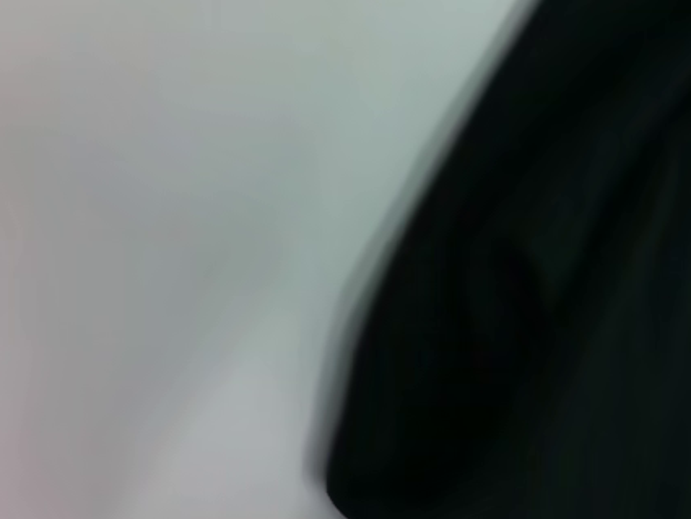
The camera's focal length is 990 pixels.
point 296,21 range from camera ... 164mm
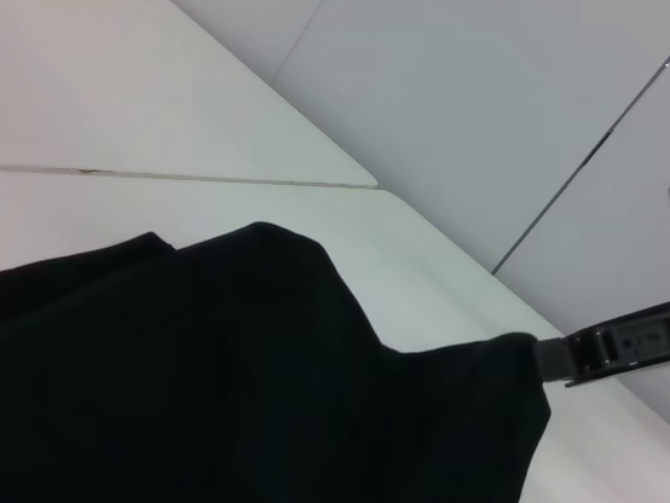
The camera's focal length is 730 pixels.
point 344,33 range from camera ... 903mm
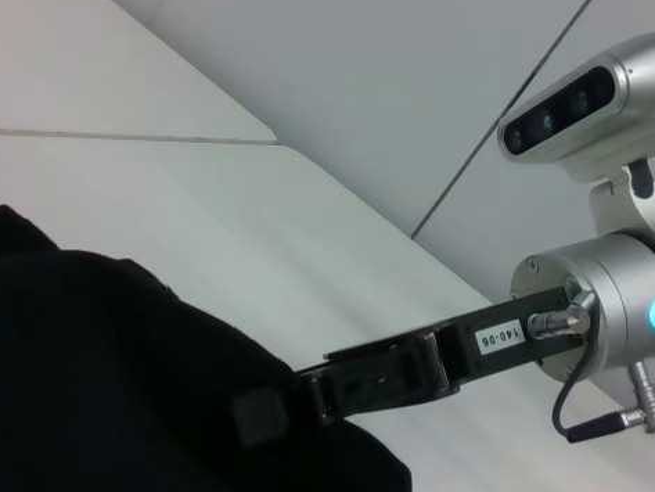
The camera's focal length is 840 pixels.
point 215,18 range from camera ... 900mm
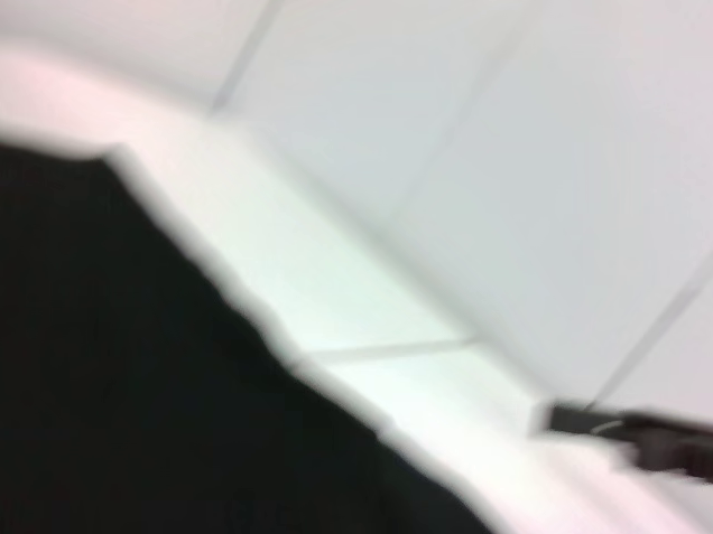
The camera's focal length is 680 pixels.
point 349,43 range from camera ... 1023mm
